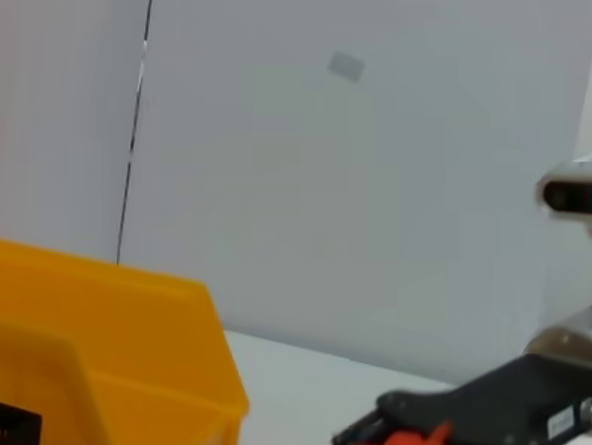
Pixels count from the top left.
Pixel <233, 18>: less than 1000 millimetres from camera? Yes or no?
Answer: Yes
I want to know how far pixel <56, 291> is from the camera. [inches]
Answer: 19.4 inches
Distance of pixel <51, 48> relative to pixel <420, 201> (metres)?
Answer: 0.335 metres
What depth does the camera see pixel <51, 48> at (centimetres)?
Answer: 70.7 centimetres
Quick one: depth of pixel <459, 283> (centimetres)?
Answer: 80.4 centimetres
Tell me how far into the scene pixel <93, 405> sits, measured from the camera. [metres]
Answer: 0.349 metres
